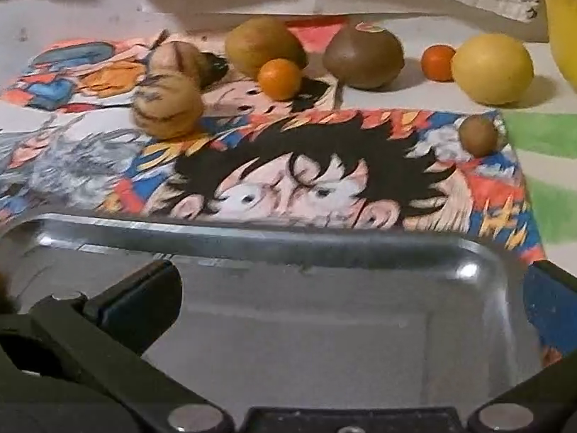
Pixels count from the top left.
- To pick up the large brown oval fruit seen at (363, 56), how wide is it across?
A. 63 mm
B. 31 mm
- A
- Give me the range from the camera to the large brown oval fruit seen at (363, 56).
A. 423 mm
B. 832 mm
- A
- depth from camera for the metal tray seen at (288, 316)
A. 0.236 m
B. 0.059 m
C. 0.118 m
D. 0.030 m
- A
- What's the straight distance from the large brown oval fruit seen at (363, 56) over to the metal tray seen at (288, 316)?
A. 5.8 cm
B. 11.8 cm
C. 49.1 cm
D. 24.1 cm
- D
